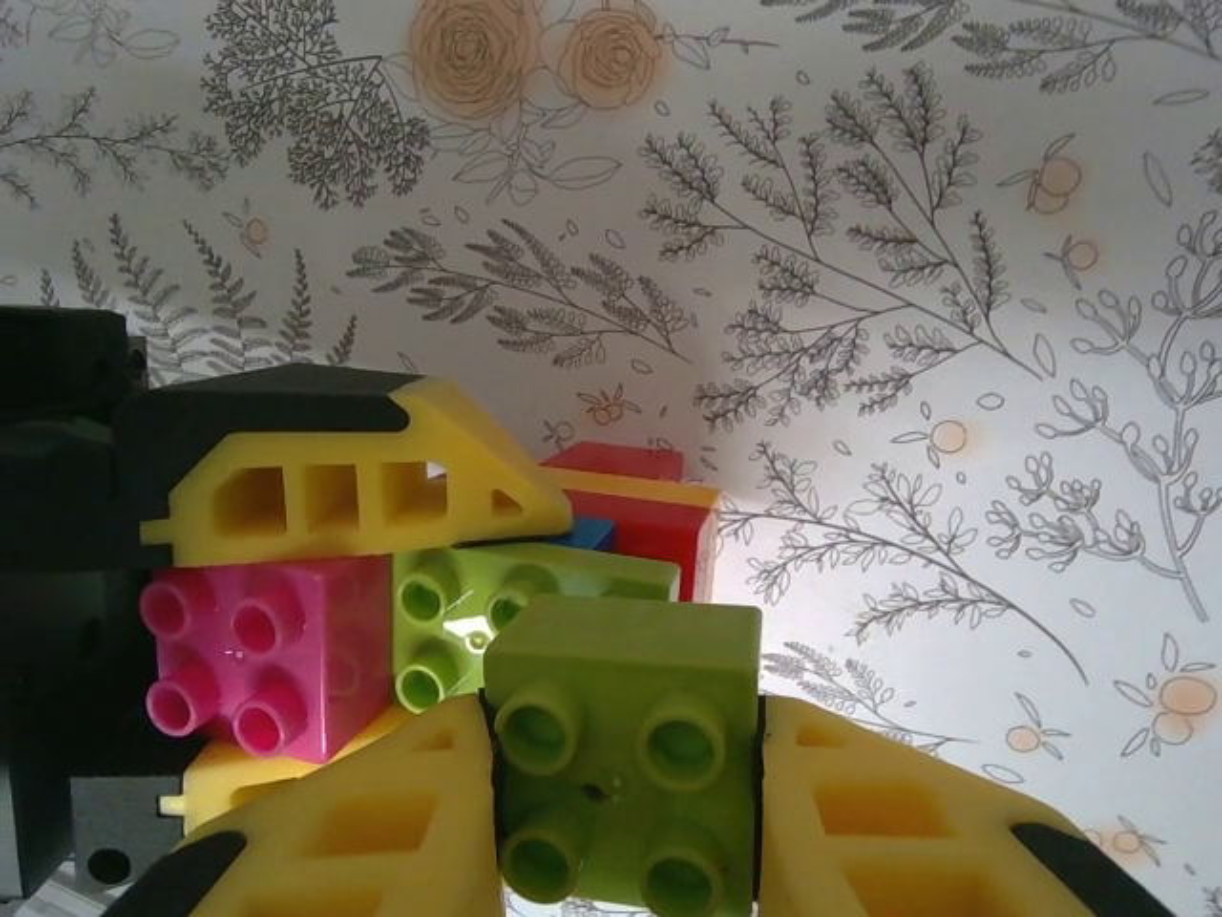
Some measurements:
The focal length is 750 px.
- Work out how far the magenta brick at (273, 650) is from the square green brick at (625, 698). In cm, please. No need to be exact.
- about 6 cm
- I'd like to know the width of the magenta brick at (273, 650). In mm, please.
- about 35 mm
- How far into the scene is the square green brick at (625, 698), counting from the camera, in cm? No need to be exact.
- about 8 cm
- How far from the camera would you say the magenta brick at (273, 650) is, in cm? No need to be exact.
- about 11 cm
